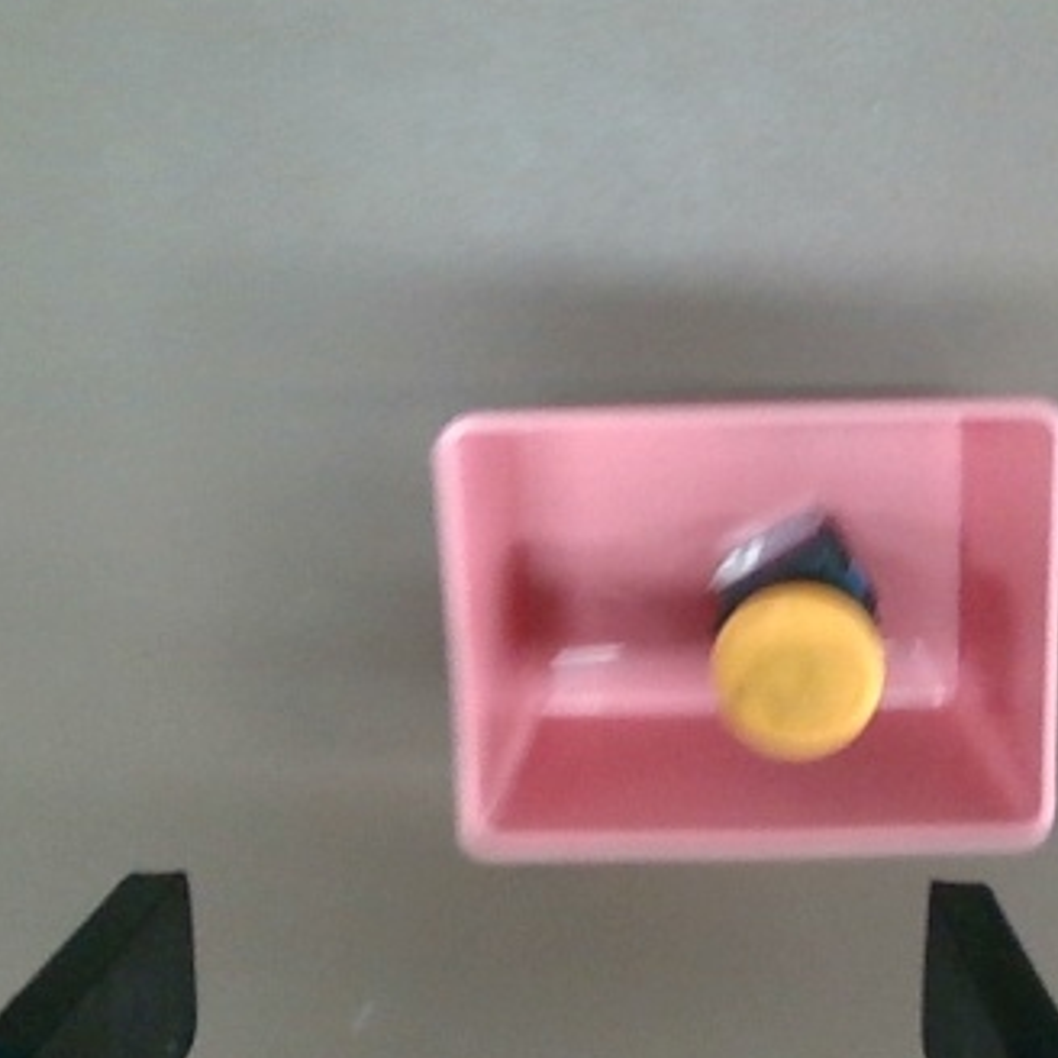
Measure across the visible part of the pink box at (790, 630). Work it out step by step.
Physical size ~ 14.6 cm
Endpoints: (450, 637), (1056, 625)
Size in the image = sqrt((1056 - 450)**2 + (637 - 625)**2) = 606 px
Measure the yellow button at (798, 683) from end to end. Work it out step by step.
Physical size ~ 4.1 cm
Endpoints: (798, 582), (798, 759)
Size in the image = 759 - 582 = 177 px
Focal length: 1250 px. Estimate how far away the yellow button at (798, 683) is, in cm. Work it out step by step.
Distance from the camera = focal length * physical size / size in the image = 1250 * 4.1 / 177 = 29.0 cm
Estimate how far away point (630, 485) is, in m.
0.362
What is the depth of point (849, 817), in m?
0.319
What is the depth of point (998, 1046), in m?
0.117
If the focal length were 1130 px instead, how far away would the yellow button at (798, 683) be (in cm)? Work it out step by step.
Distance from the camera = focal length * physical size / size in the image = 1130 * 4.1 / 177 = 26.2 cm
